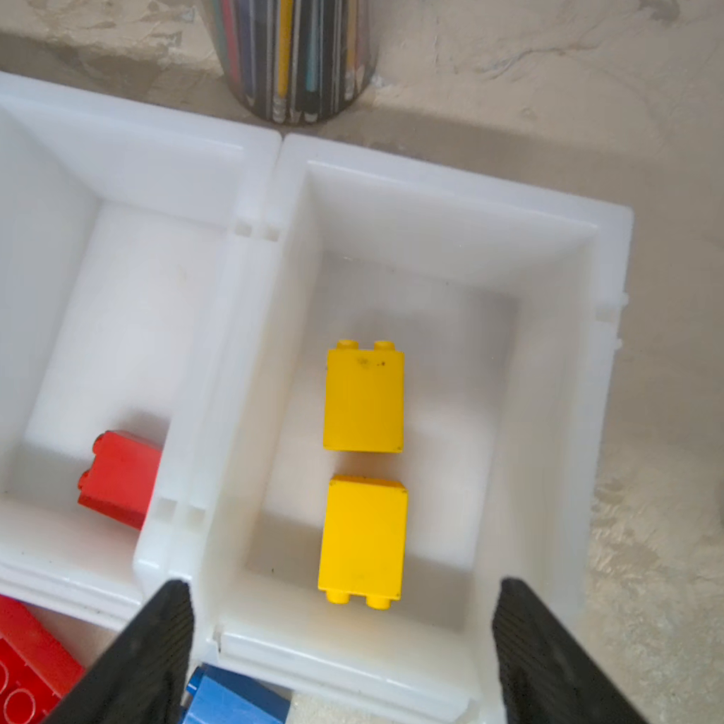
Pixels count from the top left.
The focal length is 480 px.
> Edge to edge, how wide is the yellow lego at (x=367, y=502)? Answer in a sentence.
The yellow lego at (x=367, y=502) has a width of 0.032 m.
